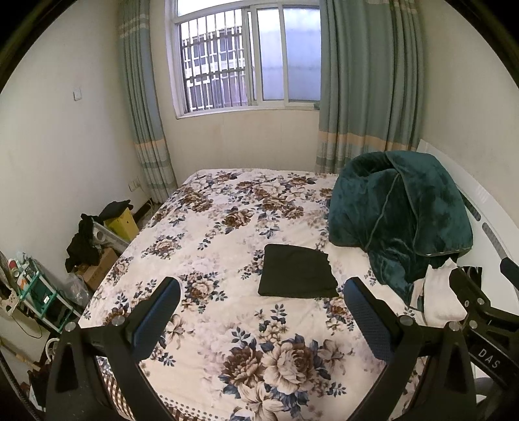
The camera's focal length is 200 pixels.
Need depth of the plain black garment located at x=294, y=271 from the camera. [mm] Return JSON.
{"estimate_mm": 797}
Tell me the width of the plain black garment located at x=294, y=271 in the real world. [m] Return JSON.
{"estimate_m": 0.295}
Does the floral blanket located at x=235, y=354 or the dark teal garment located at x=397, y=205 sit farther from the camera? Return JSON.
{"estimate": "dark teal garment"}
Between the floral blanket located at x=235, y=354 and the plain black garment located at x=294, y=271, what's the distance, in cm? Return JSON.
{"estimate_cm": 41.8}
